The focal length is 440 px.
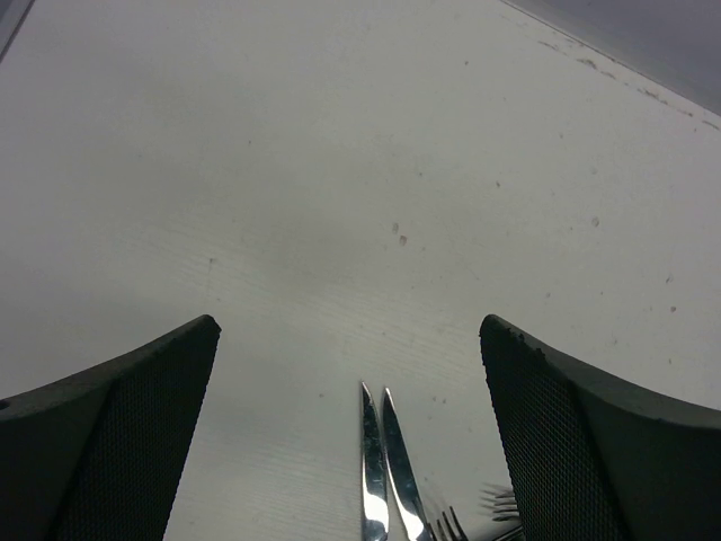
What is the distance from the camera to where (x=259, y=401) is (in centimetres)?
30.7

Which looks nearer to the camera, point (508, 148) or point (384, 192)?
point (384, 192)

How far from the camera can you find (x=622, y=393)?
8.0 cm

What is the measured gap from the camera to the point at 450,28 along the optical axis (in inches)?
14.83

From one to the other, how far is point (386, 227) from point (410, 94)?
11.5 centimetres

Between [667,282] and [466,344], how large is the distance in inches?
8.16

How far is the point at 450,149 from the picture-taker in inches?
14.30

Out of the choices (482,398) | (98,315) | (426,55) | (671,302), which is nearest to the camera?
(98,315)

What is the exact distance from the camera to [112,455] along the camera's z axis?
0.302ft

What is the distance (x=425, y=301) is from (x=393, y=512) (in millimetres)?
156

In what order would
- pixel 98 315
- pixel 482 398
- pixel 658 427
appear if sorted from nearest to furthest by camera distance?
pixel 658 427 → pixel 98 315 → pixel 482 398

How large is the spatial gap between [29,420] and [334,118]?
311 mm

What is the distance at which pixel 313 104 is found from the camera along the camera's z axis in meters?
0.342

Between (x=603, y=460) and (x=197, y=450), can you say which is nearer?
(x=603, y=460)

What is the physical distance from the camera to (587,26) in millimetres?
410

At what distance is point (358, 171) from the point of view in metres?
0.343

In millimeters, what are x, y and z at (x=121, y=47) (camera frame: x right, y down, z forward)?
(-179, -164, 315)

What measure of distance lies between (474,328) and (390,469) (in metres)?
0.124

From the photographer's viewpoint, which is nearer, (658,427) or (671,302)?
(658,427)

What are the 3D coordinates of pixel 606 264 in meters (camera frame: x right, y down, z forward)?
(0.210, -0.009, 0.384)

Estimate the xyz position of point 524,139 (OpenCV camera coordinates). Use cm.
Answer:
(13.6, -11.7, 38.0)

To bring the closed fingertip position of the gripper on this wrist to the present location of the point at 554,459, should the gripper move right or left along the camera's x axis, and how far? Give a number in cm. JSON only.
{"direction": "right", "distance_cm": 4.7}

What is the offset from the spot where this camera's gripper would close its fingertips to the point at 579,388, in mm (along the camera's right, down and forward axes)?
(49, -2, -64)

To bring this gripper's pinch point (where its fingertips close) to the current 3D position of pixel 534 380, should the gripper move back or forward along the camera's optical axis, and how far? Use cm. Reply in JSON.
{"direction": "back", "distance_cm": 4.8}

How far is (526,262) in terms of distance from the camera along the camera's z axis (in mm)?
367

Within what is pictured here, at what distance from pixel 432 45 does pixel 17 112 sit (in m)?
0.314

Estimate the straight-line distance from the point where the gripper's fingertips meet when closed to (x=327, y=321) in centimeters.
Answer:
17.8
